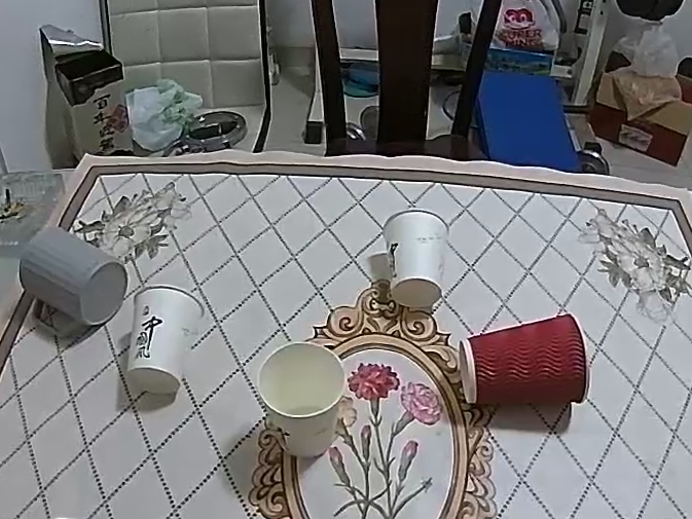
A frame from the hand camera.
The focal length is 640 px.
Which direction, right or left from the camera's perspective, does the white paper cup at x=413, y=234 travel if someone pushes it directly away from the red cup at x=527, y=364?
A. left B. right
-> A
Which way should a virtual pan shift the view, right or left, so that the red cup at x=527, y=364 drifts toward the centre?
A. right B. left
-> A
